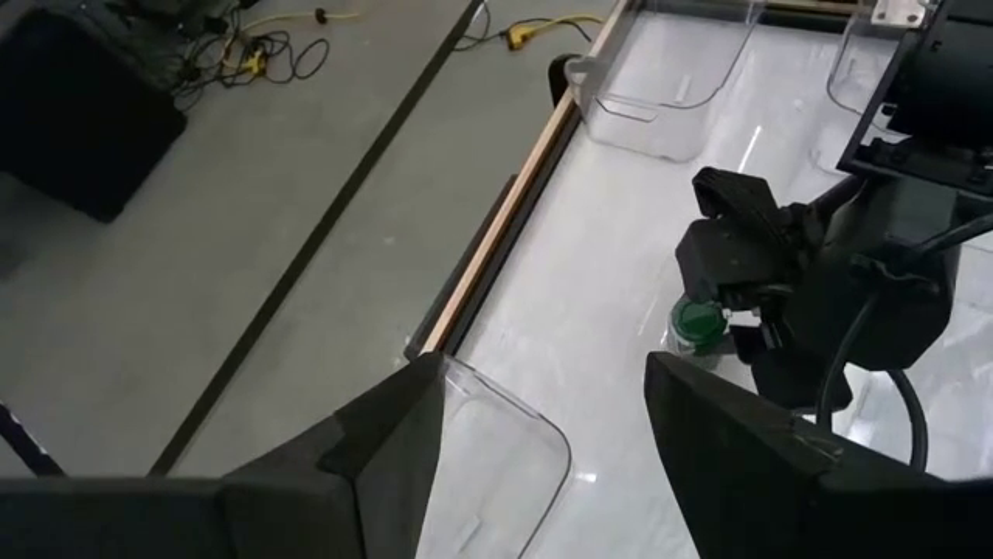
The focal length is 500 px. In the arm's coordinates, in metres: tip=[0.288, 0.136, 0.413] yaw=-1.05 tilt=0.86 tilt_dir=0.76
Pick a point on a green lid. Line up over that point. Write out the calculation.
Green lid: at (700, 323)
Where the gripper would land: (630, 504)
Error right in the image: about 0.075 m
Error up in the image: about 0.127 m
Image right, in the arm's axes = (cos(yaw), sin(yaw)) = (cos(-1.05), sin(-1.05)) = (0.498, -0.867)
Image up, in the arm's axes = (-sin(yaw), cos(yaw)) = (0.867, 0.498)
Move = error right * image right + error up * image up = 0.075 * (0.498, -0.867) + 0.127 * (0.867, 0.498) = (0.147, -0.002) m
Goal = tip + move = (0.288, 0.136) + (0.147, -0.002) = (0.435, 0.134) m
Distance to move = sqrt(0.147^2 + (-0.002)^2) = 0.147 m
Lined up before the move (within 0.02 m)? 0.147 >= 0.02, so no
